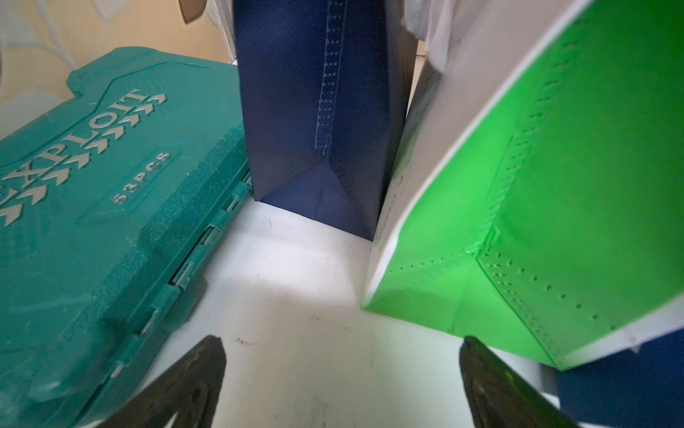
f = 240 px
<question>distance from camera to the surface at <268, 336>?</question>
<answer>About 14.4 centimeters from the camera.</answer>
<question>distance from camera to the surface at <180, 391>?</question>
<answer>About 7.2 centimeters from the camera.</answer>
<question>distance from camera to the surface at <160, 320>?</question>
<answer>About 12.1 centimeters from the camera.</answer>
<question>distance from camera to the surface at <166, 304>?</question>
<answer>About 12.2 centimeters from the camera.</answer>
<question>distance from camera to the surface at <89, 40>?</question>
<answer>About 22.1 centimeters from the camera.</answer>
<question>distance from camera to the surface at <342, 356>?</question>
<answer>About 13.9 centimeters from the camera.</answer>
